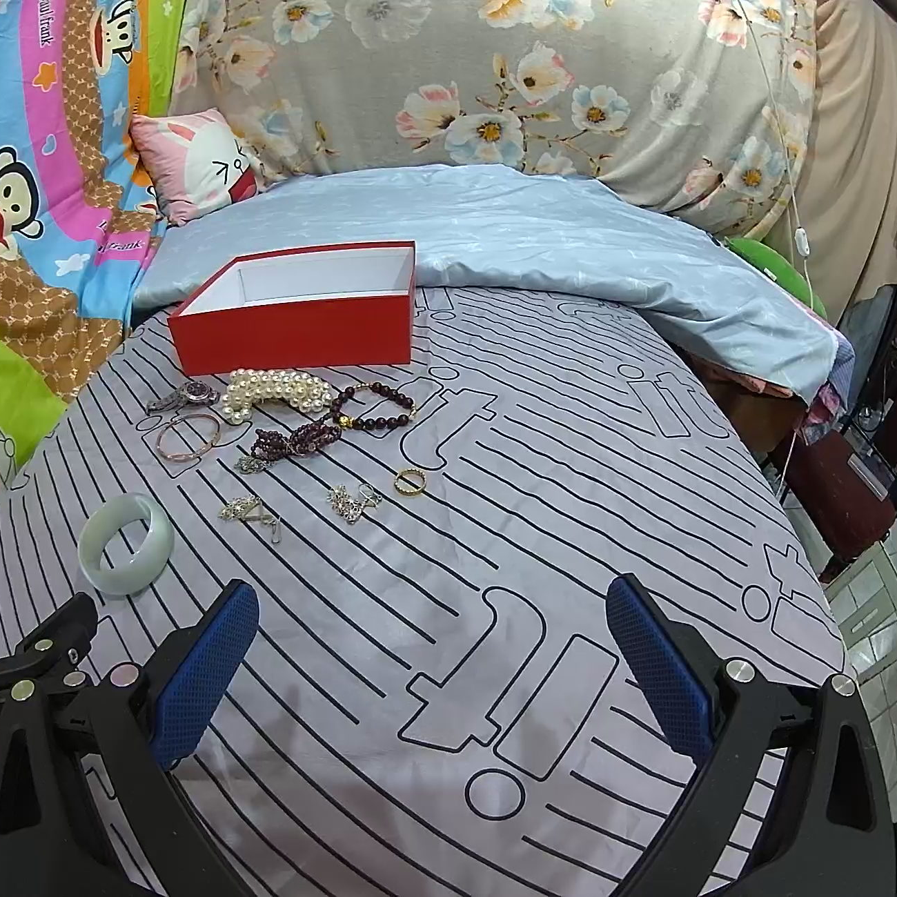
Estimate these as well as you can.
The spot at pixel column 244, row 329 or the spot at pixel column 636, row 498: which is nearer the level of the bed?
the spot at pixel column 636, row 498
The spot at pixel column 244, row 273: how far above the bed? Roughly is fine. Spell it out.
thirty-nine millimetres
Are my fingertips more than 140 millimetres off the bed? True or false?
false
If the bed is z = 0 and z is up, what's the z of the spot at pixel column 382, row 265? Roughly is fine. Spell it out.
thirty-three millimetres
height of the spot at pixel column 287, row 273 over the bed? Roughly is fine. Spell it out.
thirty-one millimetres
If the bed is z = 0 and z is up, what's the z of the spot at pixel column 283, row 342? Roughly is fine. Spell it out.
twenty-seven millimetres
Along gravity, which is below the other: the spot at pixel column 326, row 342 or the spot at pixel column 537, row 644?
the spot at pixel column 537, row 644
